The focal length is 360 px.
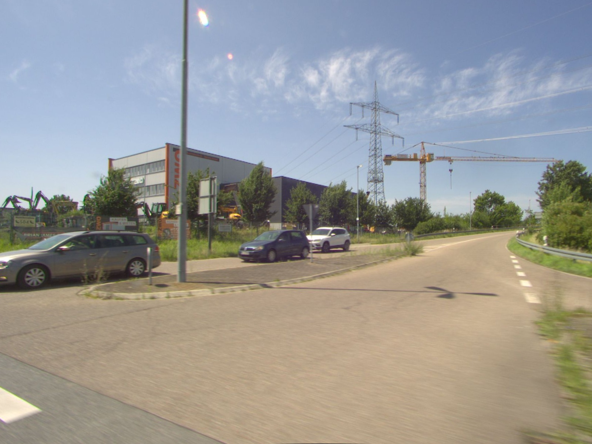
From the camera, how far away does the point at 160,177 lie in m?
57.5

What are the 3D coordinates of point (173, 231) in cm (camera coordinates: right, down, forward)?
(-989, 79, 3030)

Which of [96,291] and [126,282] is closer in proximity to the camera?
[96,291]

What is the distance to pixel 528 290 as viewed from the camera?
32.6 feet

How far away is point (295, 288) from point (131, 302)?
3.99 meters

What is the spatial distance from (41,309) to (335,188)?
45.9 metres

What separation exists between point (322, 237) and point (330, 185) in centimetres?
2961

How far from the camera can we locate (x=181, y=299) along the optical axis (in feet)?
27.3

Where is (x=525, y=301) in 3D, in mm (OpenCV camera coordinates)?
(5470, 1817, 8253)

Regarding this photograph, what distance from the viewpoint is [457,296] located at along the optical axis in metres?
8.82

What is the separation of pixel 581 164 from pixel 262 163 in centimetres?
4914

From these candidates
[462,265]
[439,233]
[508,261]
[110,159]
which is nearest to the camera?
[462,265]

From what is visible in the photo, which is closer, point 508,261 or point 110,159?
point 508,261

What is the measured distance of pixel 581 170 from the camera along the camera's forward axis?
2099 inches

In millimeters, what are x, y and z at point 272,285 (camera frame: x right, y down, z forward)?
(-629, 1685, 10138)

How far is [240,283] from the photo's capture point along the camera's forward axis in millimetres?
10076

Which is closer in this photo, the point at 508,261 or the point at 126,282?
the point at 126,282

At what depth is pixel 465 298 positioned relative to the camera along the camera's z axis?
8.61 meters

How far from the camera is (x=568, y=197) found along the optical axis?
31.7 metres

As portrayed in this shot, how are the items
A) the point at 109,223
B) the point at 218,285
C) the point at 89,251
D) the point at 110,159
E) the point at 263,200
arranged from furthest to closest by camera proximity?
the point at 110,159 → the point at 263,200 → the point at 109,223 → the point at 89,251 → the point at 218,285

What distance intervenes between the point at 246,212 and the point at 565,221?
2908cm

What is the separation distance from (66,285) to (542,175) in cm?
6542

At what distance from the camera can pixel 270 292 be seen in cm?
926
